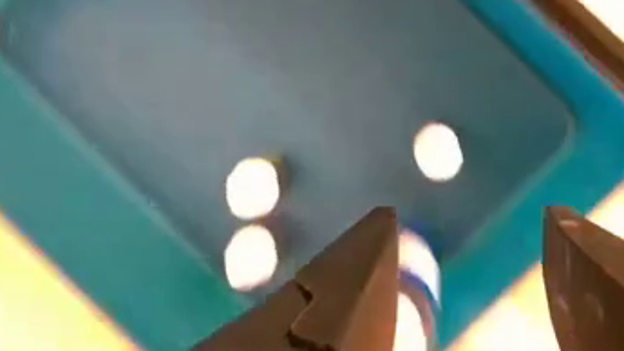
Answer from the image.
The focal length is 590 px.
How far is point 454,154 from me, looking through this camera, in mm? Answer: Approx. 248mm
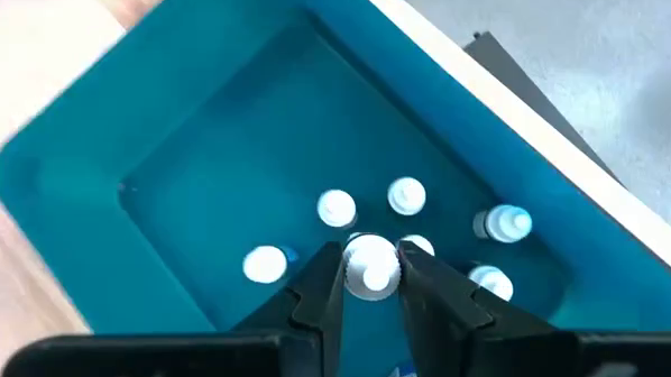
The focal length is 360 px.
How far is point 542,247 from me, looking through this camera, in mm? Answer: Approx. 194mm
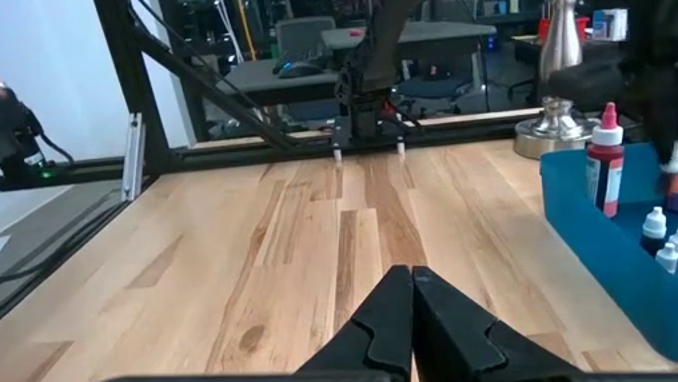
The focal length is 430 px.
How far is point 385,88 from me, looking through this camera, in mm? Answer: Approx. 710mm
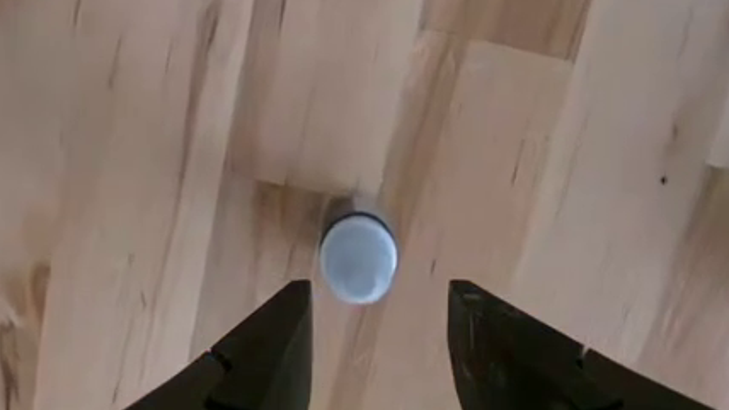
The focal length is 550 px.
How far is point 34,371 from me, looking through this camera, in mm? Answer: Approx. 159mm
